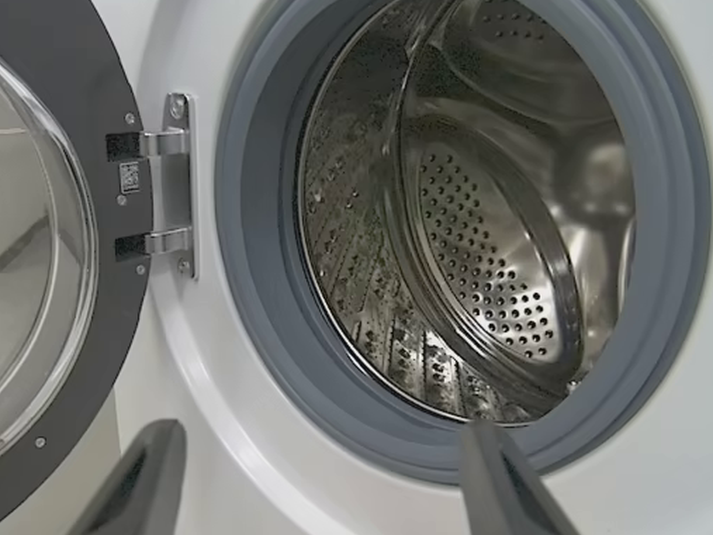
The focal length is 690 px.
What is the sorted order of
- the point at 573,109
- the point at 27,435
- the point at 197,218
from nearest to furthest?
the point at 27,435 → the point at 197,218 → the point at 573,109

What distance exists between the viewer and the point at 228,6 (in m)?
0.50

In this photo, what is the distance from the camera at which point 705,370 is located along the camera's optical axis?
0.36 m

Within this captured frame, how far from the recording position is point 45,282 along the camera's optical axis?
497 mm

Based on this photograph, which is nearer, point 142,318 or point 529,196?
point 142,318

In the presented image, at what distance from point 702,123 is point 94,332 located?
425 mm

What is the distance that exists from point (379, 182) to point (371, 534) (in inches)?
18.54

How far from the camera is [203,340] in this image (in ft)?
1.94

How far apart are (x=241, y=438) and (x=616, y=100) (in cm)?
38.5

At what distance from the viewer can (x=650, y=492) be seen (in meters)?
0.38

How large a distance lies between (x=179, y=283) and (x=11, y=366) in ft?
0.52

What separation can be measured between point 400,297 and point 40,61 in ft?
1.62

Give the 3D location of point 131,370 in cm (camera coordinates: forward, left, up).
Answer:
(64.2, 21.9, -9.8)

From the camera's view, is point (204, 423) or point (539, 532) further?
point (204, 423)

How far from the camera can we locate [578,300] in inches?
30.56

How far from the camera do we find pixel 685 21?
1.117 feet

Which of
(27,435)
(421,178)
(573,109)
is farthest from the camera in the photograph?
(421,178)

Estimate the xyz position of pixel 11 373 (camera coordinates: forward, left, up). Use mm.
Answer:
(486, 257, -77)

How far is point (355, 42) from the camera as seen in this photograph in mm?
556

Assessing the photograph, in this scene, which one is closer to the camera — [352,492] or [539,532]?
[539,532]

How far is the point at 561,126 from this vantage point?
2.478ft

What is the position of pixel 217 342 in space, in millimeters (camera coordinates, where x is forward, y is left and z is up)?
(580, 121, -64)

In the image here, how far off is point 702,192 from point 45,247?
415mm
